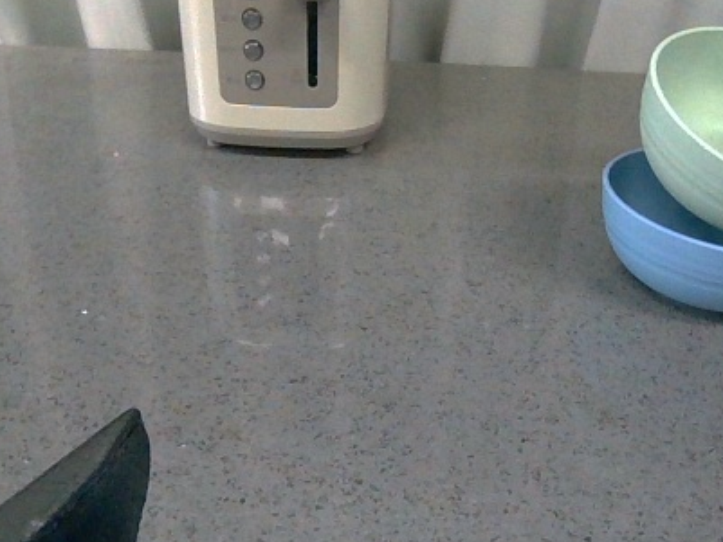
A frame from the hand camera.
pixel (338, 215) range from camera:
47.9 cm
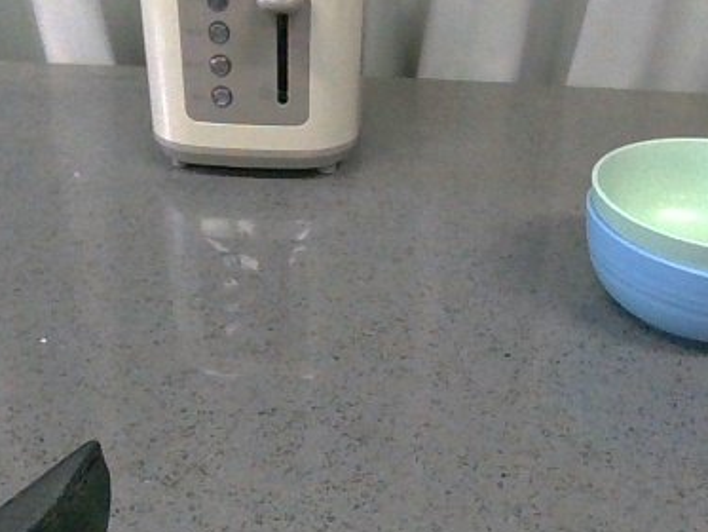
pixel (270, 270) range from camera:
44.2 cm
